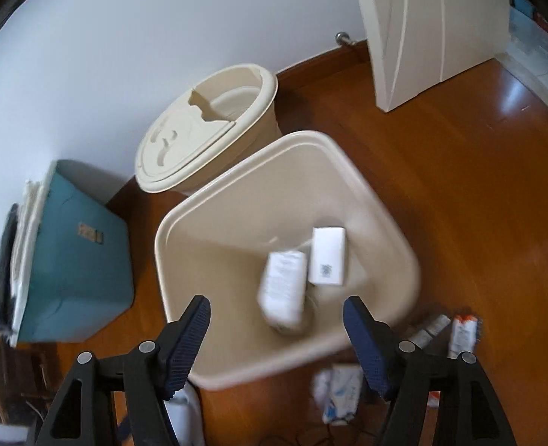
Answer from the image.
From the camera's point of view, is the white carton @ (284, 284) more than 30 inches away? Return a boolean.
false
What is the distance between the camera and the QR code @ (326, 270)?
approx. 14.7 inches
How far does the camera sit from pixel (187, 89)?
approx. 21.3 inches
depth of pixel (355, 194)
approx. 8.1 inches
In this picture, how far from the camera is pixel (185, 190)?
approx. 17.9 inches
